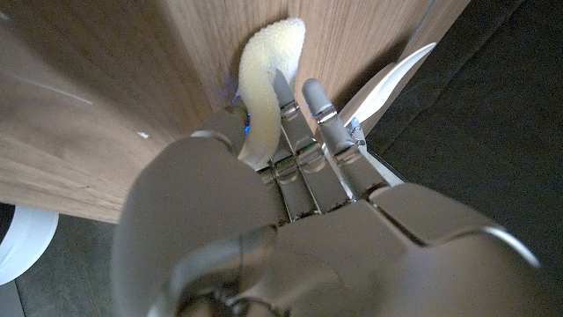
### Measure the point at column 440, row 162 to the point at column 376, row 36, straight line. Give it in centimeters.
74.6 cm

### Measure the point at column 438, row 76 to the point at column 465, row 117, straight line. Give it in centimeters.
14.1 cm

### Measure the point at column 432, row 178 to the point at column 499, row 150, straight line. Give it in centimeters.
23.7 cm

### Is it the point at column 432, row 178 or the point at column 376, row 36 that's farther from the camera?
The point at column 432, row 178 is further.

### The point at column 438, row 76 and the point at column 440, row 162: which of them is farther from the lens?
The point at column 440, row 162 is more distant.

